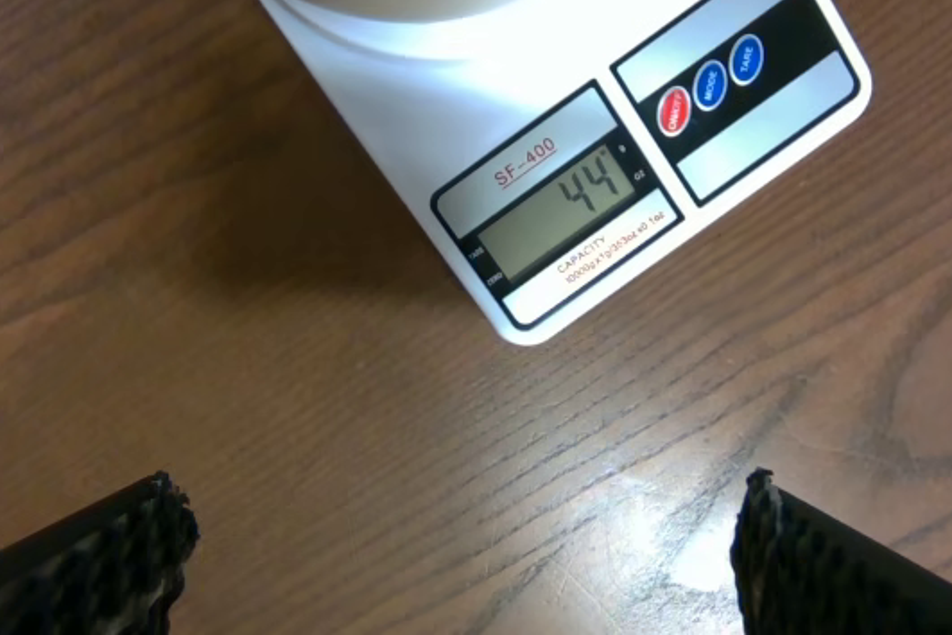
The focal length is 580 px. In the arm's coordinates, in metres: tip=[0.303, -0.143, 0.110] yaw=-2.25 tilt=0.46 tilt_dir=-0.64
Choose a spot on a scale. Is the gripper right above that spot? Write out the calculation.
Scale: at (576, 117)
Going straight down, the gripper lands at: (470, 404)
Offset right in the picture ≈ 0.033 m
Offset up in the picture ≈ 0.099 m
Picture right, in the arm's axes = (cos(yaw), sin(yaw)) = (cos(-2.25), sin(-2.25)) = (-0.628, -0.778)
Picture up, in the arm's axes = (-sin(yaw), cos(yaw)) = (0.778, -0.628)
Move = offset right * picture right + offset up * picture up = 0.033 * (-0.628, -0.778) + 0.099 * (0.778, -0.628) = (0.056, -0.088) m
New position = tip + move = (0.303, -0.143) + (0.056, -0.088) = (0.359, -0.231) m
Distance to move = sqrt(0.056^2 + (-0.088)^2) = 0.104 m
Lined up (within 0.02 m)? 0.104 >= 0.02, so no
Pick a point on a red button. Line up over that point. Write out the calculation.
Red button: at (675, 106)
Going straight down, the gripper lands at: (470, 404)
Offset right in the picture ≈ 0.066 m
Offset up in the picture ≈ 0.102 m
Picture right, in the arm's axes = (cos(yaw), sin(yaw)) = (cos(-2.25), sin(-2.25)) = (-0.628, -0.778)
Picture up, in the arm's axes = (-sin(yaw), cos(yaw)) = (0.778, -0.628)
Move = offset right * picture right + offset up * picture up = 0.066 * (-0.628, -0.778) + 0.102 * (0.778, -0.628) = (0.038, -0.115) m
New position = tip + move = (0.303, -0.143) + (0.038, -0.115) = (0.341, -0.258) m
Distance to move = sqrt(0.038^2 + (-0.115)^2) = 0.121 m
Lined up to begin with (within 0.02 m)? 0.121 >= 0.02, so no
